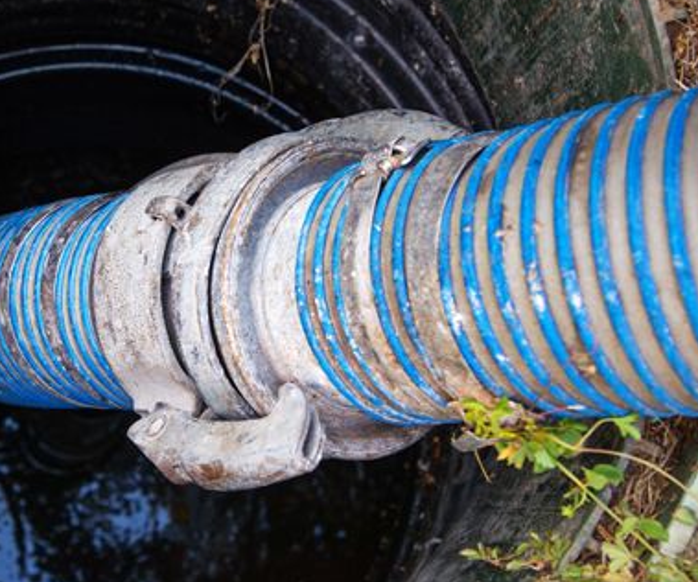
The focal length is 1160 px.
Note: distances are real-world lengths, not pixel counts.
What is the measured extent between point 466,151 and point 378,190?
0.54 feet

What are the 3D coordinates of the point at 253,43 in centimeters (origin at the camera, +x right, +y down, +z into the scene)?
(-30, -77, 355)

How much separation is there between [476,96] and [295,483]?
1.86 metres

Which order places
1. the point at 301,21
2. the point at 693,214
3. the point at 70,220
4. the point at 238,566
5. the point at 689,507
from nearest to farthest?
the point at 693,214 < the point at 689,507 < the point at 70,220 < the point at 301,21 < the point at 238,566

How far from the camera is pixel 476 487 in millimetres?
2954

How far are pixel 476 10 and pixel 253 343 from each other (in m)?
1.28

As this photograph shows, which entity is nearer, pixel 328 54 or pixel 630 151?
pixel 630 151

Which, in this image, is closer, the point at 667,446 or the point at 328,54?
the point at 667,446

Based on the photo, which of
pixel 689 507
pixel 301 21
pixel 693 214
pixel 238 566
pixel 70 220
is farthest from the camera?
pixel 238 566

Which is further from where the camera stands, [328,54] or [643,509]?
[328,54]

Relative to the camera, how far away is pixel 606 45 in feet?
8.27

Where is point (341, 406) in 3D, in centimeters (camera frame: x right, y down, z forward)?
(-1, 21, 211)

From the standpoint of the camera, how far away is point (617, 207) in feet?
5.09

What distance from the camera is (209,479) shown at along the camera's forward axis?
2.09m

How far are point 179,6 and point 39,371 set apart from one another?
1.39 m

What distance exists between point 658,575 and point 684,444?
27 centimetres

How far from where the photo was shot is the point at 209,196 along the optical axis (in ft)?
7.38

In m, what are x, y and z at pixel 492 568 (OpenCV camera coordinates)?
(0.28, 0.55, 2.37)

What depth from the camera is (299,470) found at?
79.5 inches

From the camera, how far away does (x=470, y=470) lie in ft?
10.1

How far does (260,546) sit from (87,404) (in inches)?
61.8

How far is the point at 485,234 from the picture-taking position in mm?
1676

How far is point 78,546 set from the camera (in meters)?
4.44
